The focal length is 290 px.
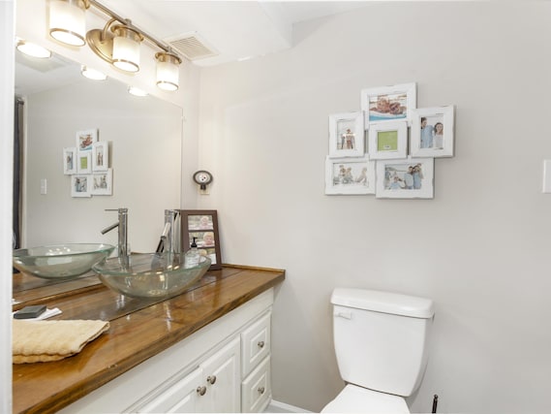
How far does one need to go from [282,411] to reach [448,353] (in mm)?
971

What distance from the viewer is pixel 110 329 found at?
944 millimetres

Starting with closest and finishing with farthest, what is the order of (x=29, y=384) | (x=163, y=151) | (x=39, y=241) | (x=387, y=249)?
(x=29, y=384) → (x=39, y=241) → (x=387, y=249) → (x=163, y=151)

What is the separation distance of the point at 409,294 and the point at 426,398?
0.51 meters

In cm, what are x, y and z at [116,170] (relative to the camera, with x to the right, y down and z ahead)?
(-77, -18, 143)

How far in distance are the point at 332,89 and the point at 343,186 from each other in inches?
21.1

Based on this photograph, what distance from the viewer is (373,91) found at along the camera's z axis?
1.45m

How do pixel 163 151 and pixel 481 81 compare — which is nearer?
pixel 481 81

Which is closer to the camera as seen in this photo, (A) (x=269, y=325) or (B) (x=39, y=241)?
(B) (x=39, y=241)

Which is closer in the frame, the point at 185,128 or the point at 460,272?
the point at 460,272

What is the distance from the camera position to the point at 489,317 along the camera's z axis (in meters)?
1.25

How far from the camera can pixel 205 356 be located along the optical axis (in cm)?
113

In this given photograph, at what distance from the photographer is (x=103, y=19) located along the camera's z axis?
53.0 inches

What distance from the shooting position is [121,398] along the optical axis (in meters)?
0.81

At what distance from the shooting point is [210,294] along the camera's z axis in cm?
131

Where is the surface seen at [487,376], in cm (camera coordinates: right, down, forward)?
(96, 76, 125)

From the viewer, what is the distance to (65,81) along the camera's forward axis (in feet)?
3.94

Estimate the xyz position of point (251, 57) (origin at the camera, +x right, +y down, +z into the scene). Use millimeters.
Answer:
(-144, -916, 1774)

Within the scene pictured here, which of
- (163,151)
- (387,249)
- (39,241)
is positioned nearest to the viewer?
(39,241)

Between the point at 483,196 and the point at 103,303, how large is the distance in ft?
5.48

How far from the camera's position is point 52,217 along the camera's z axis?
3.87 feet

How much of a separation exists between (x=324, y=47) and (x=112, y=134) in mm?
1192

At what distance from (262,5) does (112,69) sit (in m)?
0.77
